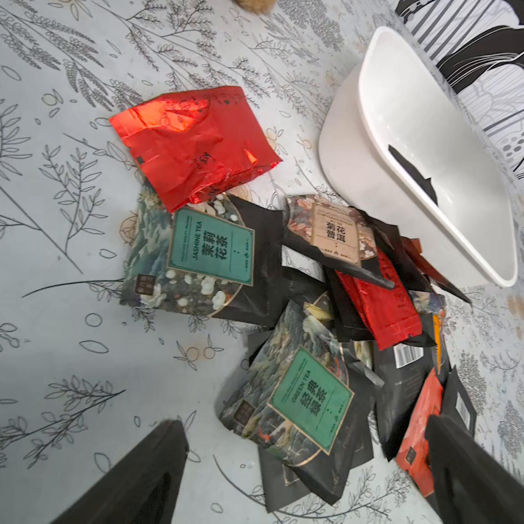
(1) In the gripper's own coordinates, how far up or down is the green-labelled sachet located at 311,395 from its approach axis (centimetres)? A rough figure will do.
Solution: down 6
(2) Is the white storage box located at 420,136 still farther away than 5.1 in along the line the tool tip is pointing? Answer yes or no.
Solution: Yes
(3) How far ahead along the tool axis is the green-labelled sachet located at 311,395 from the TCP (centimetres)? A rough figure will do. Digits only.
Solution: 6
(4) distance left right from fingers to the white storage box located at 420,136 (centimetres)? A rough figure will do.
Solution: right 14
